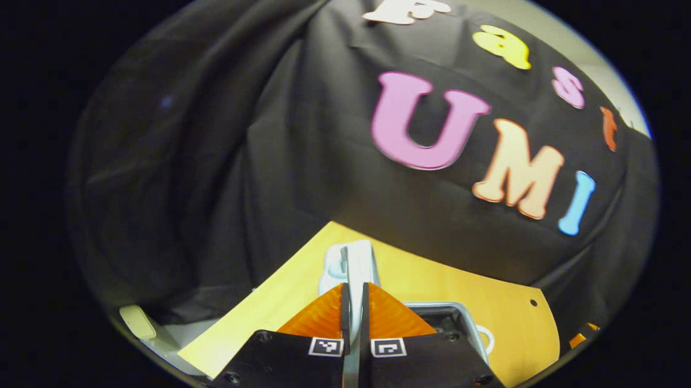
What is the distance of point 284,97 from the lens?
62.2 centimetres

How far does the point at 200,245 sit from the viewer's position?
60.5cm

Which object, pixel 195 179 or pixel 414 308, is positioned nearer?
pixel 414 308

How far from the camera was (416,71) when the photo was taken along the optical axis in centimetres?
47.1

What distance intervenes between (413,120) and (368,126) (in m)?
0.138

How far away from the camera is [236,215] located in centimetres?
74.2

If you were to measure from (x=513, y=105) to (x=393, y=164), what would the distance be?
18.46 inches

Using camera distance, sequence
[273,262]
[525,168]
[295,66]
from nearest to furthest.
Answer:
[525,168] < [295,66] < [273,262]

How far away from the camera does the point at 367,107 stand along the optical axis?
1.836ft

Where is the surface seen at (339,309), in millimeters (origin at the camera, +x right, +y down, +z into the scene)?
(-5, 74, 97)

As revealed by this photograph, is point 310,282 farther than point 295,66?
No

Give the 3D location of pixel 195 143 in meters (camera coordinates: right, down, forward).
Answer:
(-0.469, -0.180, 0.477)

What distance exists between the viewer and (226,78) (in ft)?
1.490

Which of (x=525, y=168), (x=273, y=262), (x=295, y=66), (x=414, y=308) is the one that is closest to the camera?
(x=414, y=308)

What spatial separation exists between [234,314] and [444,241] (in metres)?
0.663

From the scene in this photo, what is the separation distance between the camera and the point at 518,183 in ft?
1.522

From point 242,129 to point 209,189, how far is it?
26.7 centimetres

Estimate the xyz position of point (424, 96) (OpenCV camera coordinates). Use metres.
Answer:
(0.222, -0.326, 0.489)

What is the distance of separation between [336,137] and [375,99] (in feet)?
0.615

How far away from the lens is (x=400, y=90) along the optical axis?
0.506 meters

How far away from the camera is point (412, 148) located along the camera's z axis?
0.549 meters

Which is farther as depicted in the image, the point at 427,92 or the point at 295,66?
the point at 295,66

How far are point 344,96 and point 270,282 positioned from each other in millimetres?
633
